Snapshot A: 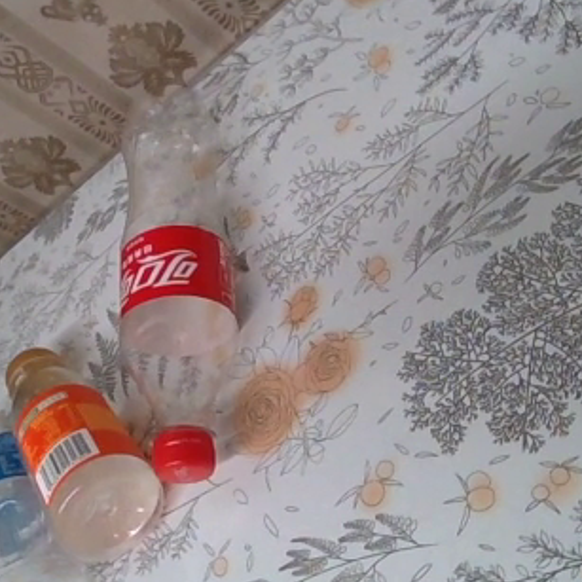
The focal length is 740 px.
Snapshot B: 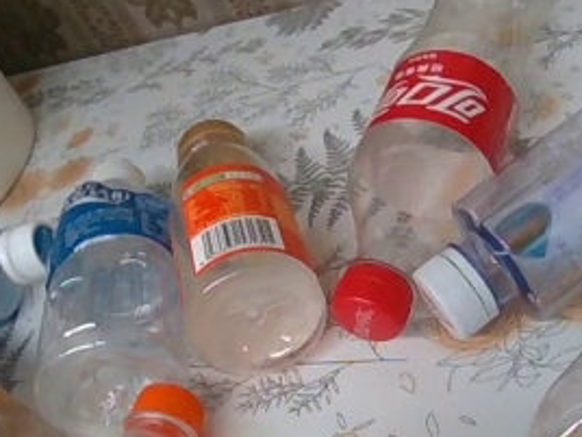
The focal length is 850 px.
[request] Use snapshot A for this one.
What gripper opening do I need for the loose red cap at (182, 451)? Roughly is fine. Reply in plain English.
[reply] Just about 3 cm.
